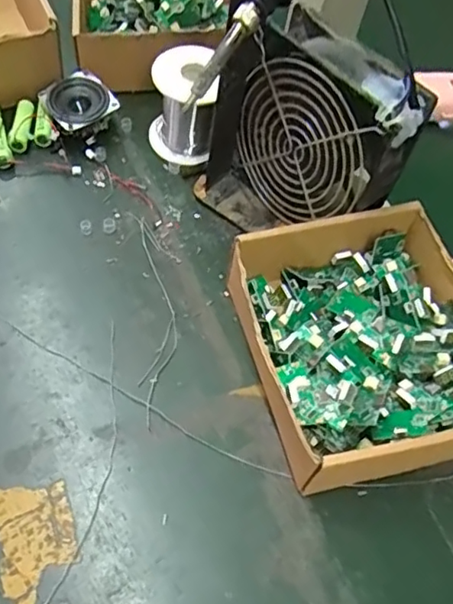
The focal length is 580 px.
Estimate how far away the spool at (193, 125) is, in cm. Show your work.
Endpoints: (187, 45), (182, 168)
Real span ≈ 9.8 cm
Span in the image = √((187 - 182)² + (168 - 45)²) = 123 px
Depth = focal length · real span / span in the image = 580 · 9.8 / 123 = 46.2 cm
